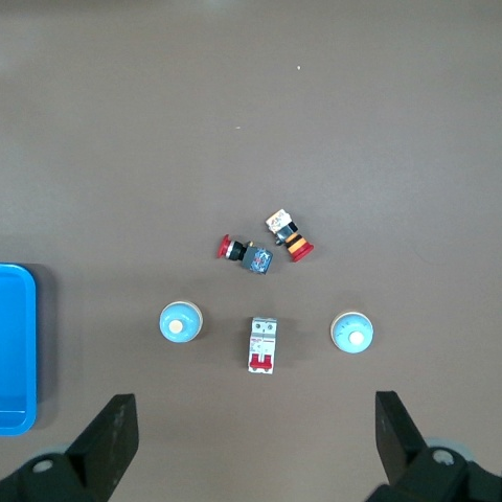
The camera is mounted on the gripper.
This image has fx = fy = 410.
The straight-line distance between the gripper tips and the bells at (181, 323) is 446 mm.
